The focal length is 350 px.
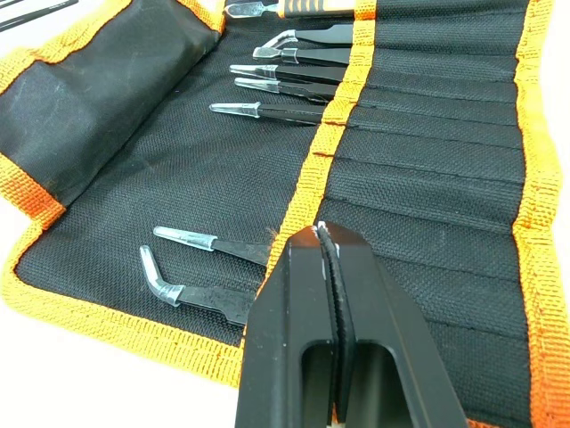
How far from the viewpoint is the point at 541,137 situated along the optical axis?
114 mm

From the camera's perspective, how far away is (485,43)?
0.145 metres

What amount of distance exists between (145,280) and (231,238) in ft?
0.096

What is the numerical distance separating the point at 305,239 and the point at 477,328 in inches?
1.87

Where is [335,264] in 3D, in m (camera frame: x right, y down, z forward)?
(0.011, 0.012, 0.075)

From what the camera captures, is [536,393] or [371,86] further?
[371,86]

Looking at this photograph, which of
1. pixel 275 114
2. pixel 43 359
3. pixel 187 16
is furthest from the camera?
pixel 187 16

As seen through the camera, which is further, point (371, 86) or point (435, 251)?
point (371, 86)

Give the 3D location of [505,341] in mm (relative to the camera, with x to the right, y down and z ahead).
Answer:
(53, 31, 82)

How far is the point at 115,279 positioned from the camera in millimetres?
108

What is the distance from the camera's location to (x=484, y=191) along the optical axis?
4.10 inches

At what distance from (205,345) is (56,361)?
0.042 m

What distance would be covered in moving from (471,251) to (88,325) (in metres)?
0.111

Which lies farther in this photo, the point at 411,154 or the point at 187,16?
the point at 187,16

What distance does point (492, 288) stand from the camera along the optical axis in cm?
9.0

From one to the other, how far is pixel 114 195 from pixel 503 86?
0.154 m

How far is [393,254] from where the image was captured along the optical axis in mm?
99

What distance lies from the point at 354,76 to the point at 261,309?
0.116m

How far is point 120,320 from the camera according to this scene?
98 mm

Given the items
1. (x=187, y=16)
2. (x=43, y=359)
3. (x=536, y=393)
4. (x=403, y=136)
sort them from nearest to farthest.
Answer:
(x=536, y=393) → (x=43, y=359) → (x=403, y=136) → (x=187, y=16)

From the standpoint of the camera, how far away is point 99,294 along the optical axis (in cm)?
10.4

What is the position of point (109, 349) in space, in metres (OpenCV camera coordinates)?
(-0.048, 0.038, 0.095)

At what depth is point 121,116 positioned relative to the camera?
5.68 inches
